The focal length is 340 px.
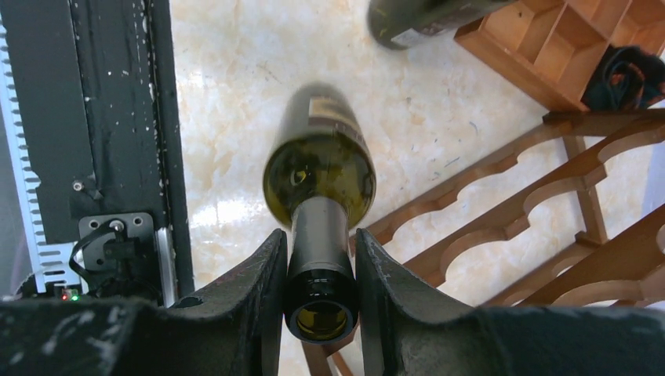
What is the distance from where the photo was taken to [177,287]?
15.23 inches

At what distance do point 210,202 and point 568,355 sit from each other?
38.1cm

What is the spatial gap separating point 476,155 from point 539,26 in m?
0.176

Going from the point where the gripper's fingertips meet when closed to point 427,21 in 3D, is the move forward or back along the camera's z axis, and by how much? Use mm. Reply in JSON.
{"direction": "forward", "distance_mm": 143}

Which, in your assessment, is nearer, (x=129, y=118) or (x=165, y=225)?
(x=129, y=118)

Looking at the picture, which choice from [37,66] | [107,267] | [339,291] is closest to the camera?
[339,291]

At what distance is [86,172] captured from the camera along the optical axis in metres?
0.336

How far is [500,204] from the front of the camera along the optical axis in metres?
0.335

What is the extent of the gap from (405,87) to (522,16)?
0.185 metres

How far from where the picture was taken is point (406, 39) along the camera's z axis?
1.120 ft

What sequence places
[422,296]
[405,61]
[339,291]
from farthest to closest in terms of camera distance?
[405,61] > [339,291] > [422,296]

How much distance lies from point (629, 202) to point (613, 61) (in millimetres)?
266

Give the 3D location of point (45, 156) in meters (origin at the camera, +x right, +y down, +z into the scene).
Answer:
(-0.278, -0.033, 0.324)

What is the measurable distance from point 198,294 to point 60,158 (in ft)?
1.125

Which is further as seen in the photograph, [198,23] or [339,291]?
[198,23]

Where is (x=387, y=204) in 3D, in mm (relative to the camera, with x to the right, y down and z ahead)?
(70, 19, 435)

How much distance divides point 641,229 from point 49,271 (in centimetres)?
52.0

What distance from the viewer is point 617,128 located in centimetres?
38.4

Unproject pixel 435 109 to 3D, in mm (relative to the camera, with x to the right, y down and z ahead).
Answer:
(130, -102, 428)

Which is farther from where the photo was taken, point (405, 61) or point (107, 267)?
point (405, 61)

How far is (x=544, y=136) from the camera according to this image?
44.6 centimetres

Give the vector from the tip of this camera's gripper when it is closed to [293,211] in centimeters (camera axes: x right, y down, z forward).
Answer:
(-1.7, -0.9, 3.3)

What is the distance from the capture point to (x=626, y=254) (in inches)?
8.59

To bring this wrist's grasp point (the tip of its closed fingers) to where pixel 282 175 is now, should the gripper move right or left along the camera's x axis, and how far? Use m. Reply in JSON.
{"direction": "left", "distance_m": 0.024}

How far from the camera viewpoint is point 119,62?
0.330 metres

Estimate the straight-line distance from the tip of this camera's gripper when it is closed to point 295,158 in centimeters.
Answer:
6.1

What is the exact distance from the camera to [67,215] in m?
0.337
